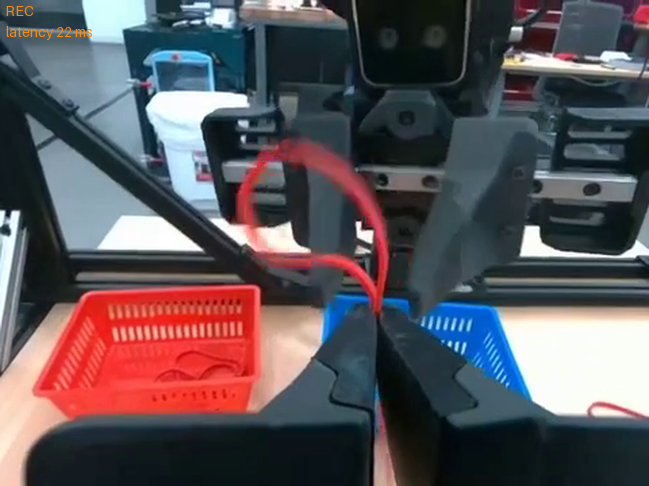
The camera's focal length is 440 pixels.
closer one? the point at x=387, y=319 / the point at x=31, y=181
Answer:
the point at x=387, y=319
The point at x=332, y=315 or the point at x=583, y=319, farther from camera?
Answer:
the point at x=583, y=319
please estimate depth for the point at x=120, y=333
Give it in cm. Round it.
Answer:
40 centimetres
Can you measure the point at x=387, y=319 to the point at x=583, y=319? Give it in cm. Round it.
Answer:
47 centimetres
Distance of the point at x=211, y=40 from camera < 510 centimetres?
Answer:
yes
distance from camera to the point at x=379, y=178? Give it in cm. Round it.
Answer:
19 centimetres
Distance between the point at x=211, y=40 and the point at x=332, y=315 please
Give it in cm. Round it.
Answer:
218 centimetres
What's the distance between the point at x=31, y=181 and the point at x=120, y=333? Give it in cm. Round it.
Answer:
15 centimetres
